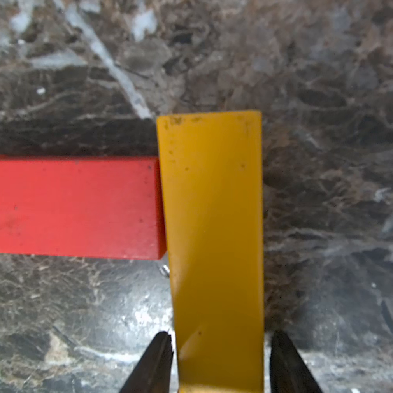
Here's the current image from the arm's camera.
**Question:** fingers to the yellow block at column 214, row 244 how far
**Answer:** 40 mm

